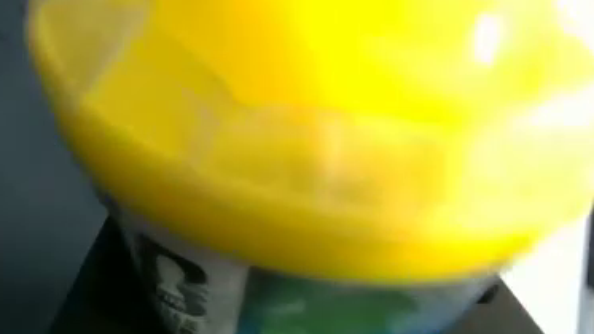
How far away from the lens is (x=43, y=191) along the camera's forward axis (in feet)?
0.833

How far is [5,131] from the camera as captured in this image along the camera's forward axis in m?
0.268

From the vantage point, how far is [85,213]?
0.253 meters

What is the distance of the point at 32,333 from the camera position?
8.56 inches

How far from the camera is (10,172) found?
0.837ft

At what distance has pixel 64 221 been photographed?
0.814 feet

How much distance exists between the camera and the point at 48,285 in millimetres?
230

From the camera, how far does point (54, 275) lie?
0.764 ft

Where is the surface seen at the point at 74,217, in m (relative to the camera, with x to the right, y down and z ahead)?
(-0.111, 0.025, 0.250)

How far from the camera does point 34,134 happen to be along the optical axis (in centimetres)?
27.1
